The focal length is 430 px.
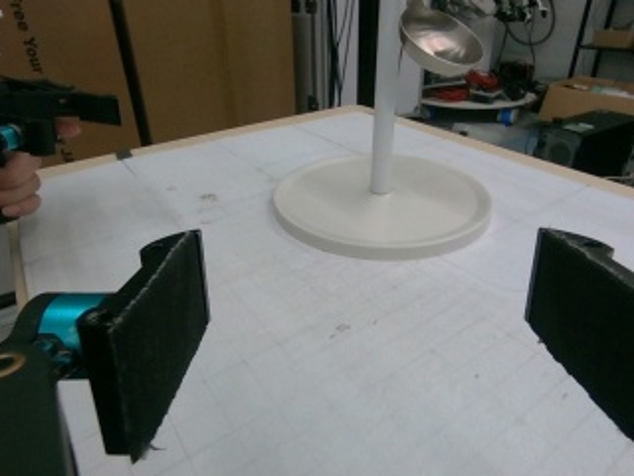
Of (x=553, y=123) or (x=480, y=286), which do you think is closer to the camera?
(x=480, y=286)

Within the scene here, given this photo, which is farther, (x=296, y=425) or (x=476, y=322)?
(x=476, y=322)

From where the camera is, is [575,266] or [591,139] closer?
[575,266]

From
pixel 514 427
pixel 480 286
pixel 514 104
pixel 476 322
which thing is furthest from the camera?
pixel 514 104

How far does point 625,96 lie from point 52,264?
245.7cm

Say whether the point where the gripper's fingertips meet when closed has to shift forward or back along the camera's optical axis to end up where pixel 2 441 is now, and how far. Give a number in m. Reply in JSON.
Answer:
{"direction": "back", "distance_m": 0.064}

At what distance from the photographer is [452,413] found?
211mm

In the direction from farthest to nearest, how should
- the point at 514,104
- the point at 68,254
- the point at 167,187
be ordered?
the point at 514,104 > the point at 167,187 > the point at 68,254

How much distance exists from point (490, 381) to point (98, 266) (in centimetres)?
29.5

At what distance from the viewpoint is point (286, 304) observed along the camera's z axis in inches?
11.46

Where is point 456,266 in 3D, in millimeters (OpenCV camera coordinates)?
(104, 21, 320)

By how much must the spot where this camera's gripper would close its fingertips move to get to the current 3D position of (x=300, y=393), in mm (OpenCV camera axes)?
(-19, 76, 115)

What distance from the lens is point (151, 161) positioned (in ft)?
1.79

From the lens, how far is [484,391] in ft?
0.73

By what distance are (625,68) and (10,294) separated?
3.24 meters

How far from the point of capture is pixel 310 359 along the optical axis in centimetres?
24.7

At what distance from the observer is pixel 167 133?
1.99m

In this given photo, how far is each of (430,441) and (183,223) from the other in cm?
28.9

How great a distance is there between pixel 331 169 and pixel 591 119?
5.008ft

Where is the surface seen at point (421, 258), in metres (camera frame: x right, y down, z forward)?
(0.081, 0.016, 0.334)

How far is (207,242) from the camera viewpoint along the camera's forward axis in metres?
0.37

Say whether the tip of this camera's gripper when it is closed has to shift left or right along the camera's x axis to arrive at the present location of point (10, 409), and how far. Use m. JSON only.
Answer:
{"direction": "left", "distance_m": 0.048}

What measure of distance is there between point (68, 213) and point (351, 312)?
0.32m

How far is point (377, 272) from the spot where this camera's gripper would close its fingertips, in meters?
0.21

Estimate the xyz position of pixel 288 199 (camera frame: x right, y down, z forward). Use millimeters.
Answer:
(-27, -37, 410)

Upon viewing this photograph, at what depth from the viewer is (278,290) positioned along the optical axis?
11.99 inches

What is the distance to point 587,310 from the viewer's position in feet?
0.27
